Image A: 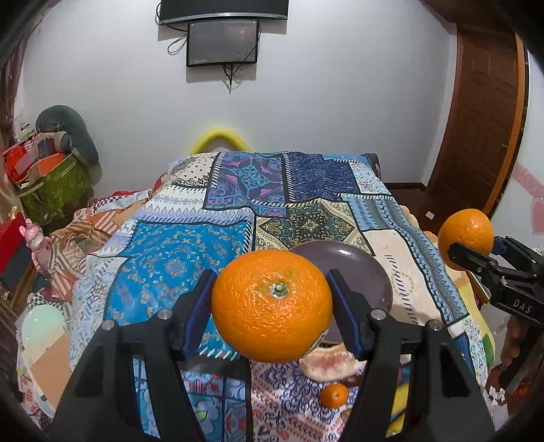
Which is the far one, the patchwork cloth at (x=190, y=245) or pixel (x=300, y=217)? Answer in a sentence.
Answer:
My answer is pixel (x=300, y=217).
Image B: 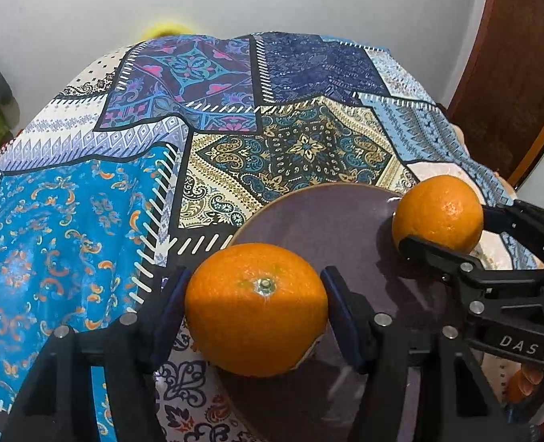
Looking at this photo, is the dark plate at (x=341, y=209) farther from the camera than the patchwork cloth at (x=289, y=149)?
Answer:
nope
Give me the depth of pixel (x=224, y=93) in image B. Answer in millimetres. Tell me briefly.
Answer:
Around 278 mm.
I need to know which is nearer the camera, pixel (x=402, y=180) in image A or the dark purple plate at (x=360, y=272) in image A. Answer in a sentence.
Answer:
I'd say the dark purple plate at (x=360, y=272) in image A.
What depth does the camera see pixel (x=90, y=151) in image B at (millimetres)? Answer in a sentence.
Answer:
I'd say 188 mm.
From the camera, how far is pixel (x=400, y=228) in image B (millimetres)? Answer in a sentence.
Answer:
I'd say 137 mm.
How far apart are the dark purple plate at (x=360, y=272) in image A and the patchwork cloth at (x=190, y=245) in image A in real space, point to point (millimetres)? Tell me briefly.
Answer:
About 297 mm.
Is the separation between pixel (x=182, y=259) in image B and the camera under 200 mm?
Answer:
yep
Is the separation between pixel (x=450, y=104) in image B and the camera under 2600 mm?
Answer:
yep
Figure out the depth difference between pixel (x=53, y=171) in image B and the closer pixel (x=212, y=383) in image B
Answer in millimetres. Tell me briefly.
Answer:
About 63 mm further away.
